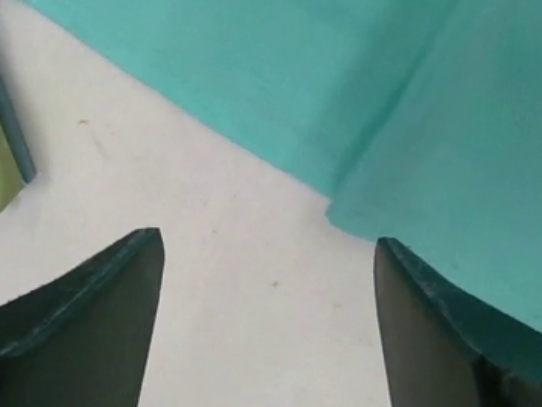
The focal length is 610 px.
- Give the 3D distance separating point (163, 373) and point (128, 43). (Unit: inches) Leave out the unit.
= 7.0
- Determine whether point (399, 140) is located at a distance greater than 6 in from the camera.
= yes
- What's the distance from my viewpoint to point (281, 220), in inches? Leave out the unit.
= 10.3
